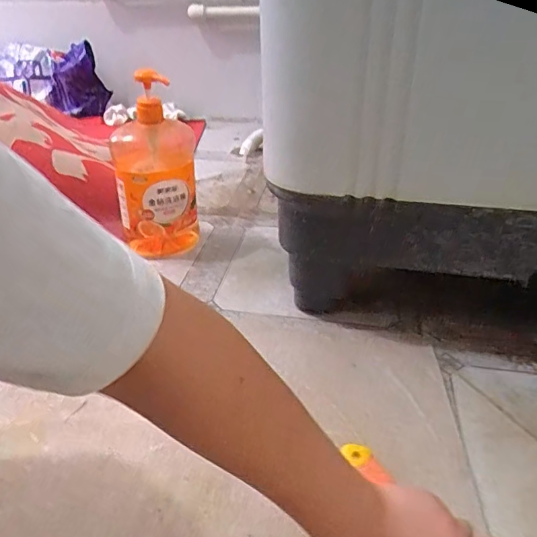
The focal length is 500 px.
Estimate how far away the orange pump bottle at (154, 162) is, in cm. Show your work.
Opposite edges: (149, 67), (156, 258)
Physical size ≈ 27.9 cm
Apparent size = √((156 - 149)² + (258 - 67)²) = 191 px
Distance from the camera = focal length · physical size / apparent size = 500 · 27.9 / 191 = 73.0 cm
